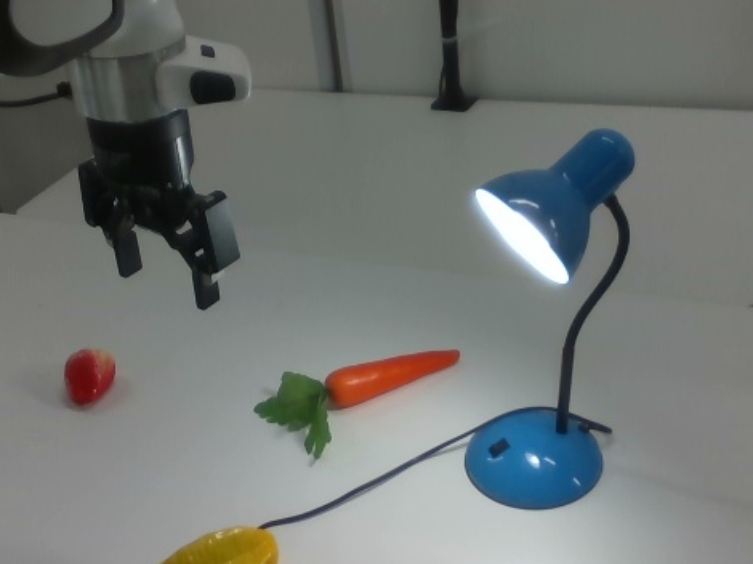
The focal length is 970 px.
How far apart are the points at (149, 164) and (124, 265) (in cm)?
14.1
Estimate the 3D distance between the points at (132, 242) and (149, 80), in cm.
18.9
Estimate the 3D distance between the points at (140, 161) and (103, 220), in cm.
12.1
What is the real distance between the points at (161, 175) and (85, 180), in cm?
10.2
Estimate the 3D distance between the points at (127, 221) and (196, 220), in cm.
9.4
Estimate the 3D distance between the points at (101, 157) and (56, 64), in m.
0.115
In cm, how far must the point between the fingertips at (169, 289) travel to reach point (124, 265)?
4.6
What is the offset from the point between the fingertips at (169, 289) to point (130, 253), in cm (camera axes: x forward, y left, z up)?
1.2, 3.5, 3.1
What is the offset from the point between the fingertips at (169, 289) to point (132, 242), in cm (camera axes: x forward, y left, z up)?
1.0, 3.3, 4.0
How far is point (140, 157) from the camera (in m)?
0.718
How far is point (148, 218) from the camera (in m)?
0.761
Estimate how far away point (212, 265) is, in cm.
75.3
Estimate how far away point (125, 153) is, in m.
0.715
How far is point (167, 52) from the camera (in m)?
0.684
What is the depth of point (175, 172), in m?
0.737
